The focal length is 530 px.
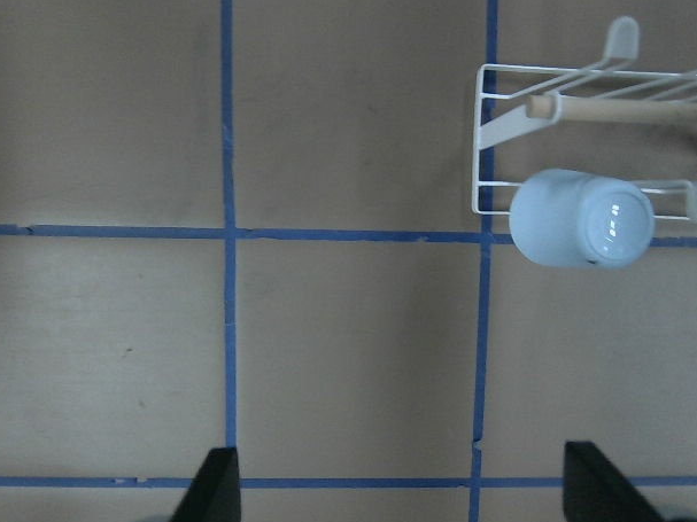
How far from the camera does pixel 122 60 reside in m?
0.476

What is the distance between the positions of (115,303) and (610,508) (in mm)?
468

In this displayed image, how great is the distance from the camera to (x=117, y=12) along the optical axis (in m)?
0.472

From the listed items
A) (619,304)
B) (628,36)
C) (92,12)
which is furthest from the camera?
(619,304)

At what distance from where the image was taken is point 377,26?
0.479m

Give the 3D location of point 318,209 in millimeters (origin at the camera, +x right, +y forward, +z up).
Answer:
(-27, 493, 48)

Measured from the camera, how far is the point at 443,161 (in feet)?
1.614

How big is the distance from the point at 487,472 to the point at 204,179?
0.390 metres

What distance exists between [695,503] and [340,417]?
1.221ft

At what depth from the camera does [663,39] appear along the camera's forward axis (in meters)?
0.486

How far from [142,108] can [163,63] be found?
0.044 metres

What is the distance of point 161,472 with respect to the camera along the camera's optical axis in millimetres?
513

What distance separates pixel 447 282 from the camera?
50.3cm

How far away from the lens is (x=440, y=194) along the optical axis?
49.5cm

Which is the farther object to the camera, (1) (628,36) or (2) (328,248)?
(2) (328,248)

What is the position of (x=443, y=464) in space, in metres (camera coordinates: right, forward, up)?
(0.093, 0.520, -0.199)

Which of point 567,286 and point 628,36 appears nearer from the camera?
point 628,36

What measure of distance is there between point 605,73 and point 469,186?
16.1 cm

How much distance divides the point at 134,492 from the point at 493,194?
444mm

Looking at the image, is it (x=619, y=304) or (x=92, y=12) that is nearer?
(x=92, y=12)

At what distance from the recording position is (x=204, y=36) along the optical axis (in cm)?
47.6

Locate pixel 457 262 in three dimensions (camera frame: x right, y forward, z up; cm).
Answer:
(10.3, 50.1, -0.1)

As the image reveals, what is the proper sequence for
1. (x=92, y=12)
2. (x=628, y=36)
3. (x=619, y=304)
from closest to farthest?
(x=628, y=36)
(x=92, y=12)
(x=619, y=304)
